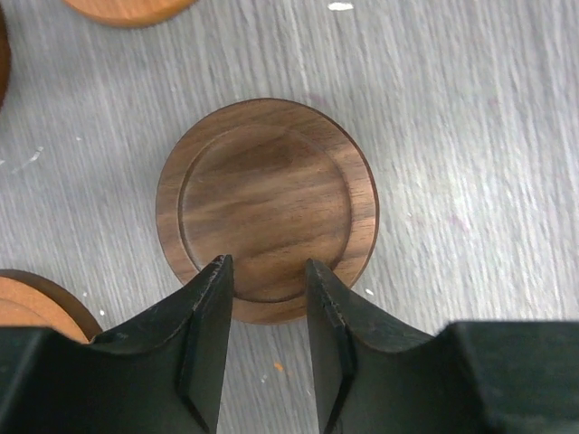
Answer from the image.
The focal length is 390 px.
camera-to-spot at pixel column 77, row 231 distance: 17.3 cm
measured distance the spot at pixel column 113, row 250 to the spot at pixel column 249, row 150: 7.7 cm
the spot at pixel column 404, row 340 depth: 7.3 cm
farthest of the spot at pixel column 332, row 109 and the spot at pixel column 209, row 384: The spot at pixel column 332, row 109
the spot at pixel column 113, row 250 camera distance: 17.1 cm
sensor-to-spot at pixel column 249, row 150 distance: 15.2 cm
